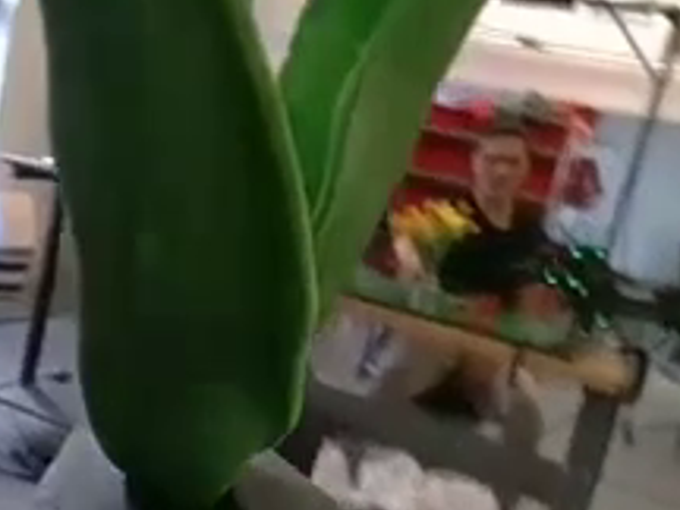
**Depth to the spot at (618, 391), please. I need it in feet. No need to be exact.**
10 feet.

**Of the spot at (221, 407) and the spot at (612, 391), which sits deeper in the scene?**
The spot at (612, 391).

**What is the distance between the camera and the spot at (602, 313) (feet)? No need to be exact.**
11 feet.

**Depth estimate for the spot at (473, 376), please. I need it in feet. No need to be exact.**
11 feet.

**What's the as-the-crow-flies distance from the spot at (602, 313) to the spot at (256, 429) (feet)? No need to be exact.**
11 feet.

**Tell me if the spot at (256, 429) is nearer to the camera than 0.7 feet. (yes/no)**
Yes.

